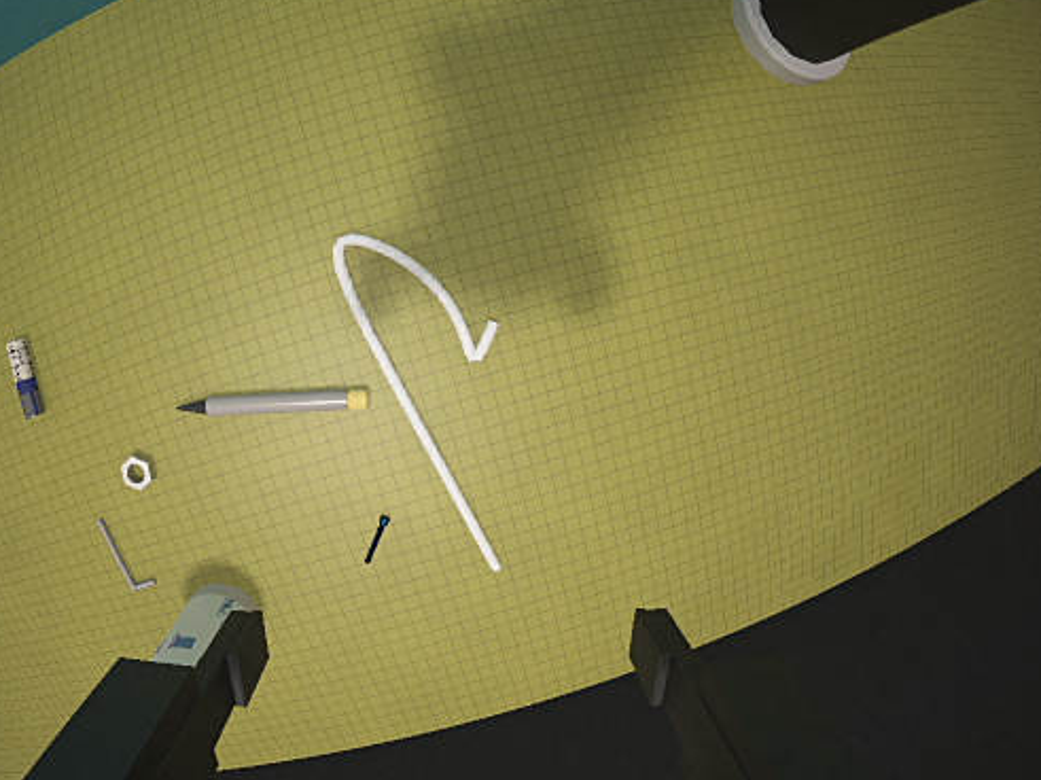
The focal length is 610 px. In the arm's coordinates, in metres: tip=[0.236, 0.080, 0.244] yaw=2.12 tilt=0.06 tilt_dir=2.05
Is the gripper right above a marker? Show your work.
Marker: pixel (280, 403)
Where the gripper would land: (425, 415)
Gap right in the image ≈ -0.082 m
Gap up in the image ≈ 0.010 m
Image right, in the arm's axes = (cos(yaw), sin(yaw)) = (cos(2.12), sin(2.12)) = (-0.522, 0.853)
Image up, in the arm's axes = (-sin(yaw), cos(yaw)) = (-0.853, -0.522)
Move = gap right * image right + gap up * image up = -0.082 * (-0.522, 0.853) + 0.010 * (-0.853, -0.522) = (0.034, -0.075) m
Goal = tip + move = (0.236, 0.080) + (0.034, -0.075) = (0.270, 0.005) m
Distance to move = sqrt(0.034^2 + (-0.075)^2) = 0.082 m
Lined up (within 0.02 m)? 0.082 >= 0.02, so no
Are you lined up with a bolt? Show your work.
Bolt: pixel (376, 539)
Where the gripper would land: (425, 415)
Gap right in the image ≈ -0.031 m
Gap up in the image ≈ -0.076 m
Image right, in the arm's axes = (cos(yaw), sin(yaw)) = (cos(2.12), sin(2.12)) = (-0.522, 0.853)
Image up, in the arm's axes = (-sin(yaw), cos(yaw)) = (-0.853, -0.522)
Move = gap right * image right + gap up * image up = -0.031 * (-0.522, 0.853) + (-0.076) * (-0.853, -0.522) = (0.081, 0.013) m
Goal = tip + move = (0.236, 0.080) + (0.081, 0.013) = (0.317, 0.093) m
Distance to move = sqrt(0.081^2 + 0.013^2) = 0.082 m
Lined up (within 0.02 m)? 0.082 >= 0.02, so no
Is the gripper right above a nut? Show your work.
Nut: pixel (132, 475)
Where the gripper would land: (425, 415)
Gap right in the image ≈ -0.185 m
Gap up in the image ≈ -0.034 m
Image right, in the arm's axes = (cos(yaw), sin(yaw)) = (cos(2.12), sin(2.12)) = (-0.522, 0.853)
Image up, in the arm's axes = (-sin(yaw), cos(yaw)) = (-0.853, -0.522)
Move = gap right * image right + gap up * image up = -0.185 * (-0.522, 0.853) + (-0.034) * (-0.853, -0.522) = (0.126, -0.140) m
Goal = tip + move = (0.236, 0.080) + (0.126, -0.140) = (0.362, -0.060) m
Distance to move = sqrt(0.126^2 + (-0.140)^2) = 0.188 m
Lined up (within 0.02 m)? 0.188 >= 0.02, so no
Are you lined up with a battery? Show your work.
Battery: pixel (24, 378)
Where the gripper would land: (425, 415)
Gap right in the image ≈ -0.255 m
Gap up in the image ≈ 0.032 m
Image right, in the arm's axes = (cos(yaw), sin(yaw)) = (cos(2.12), sin(2.12)) = (-0.522, 0.853)
Image up, in the arm's axes = (-sin(yaw), cos(yaw)) = (-0.853, -0.522)
Move = gap right * image right + gap up * image up = -0.255 * (-0.522, 0.853) + 0.032 * (-0.853, -0.522) = (0.106, -0.234) m
Goal = tip + move = (0.236, 0.080) + (0.106, -0.234) = (0.342, -0.154) m
Distance to move = sqrt(0.106^2 + (-0.234)^2) = 0.257 m
Lined up (within 0.02 m)? 0.257 >= 0.02, so no
